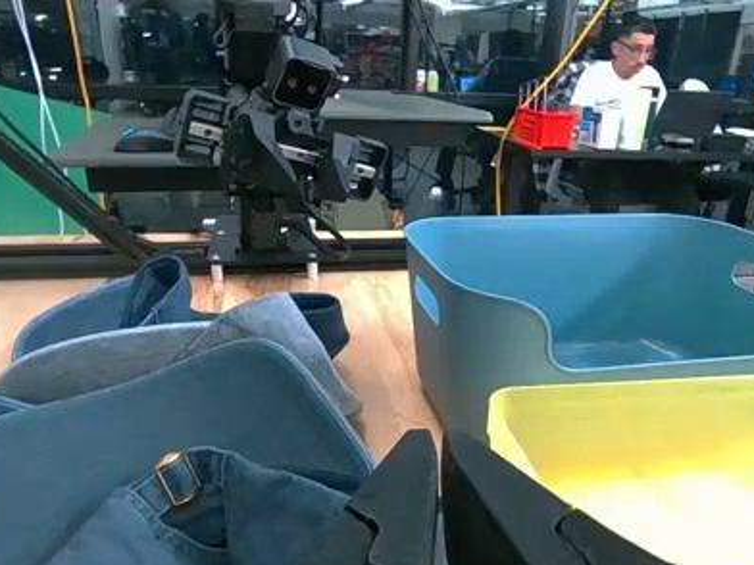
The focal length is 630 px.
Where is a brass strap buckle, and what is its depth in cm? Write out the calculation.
Pixel: (175, 458)
Edges: (168, 456), (190, 501)
Apparent size = sqrt((190 - 168)^2 + (501 - 456)^2) = 50 px
Actual size: about 2.2 cm
Depth = focal length * actual size / apparent size = 630 * 2.2 / 50 = 27.7 cm
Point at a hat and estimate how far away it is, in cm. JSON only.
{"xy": [35, 467], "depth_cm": 25.1}
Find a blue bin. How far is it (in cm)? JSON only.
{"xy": [560, 298], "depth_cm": 54.0}
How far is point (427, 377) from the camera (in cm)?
45.5
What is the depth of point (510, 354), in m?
0.35
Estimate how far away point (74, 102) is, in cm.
344.5
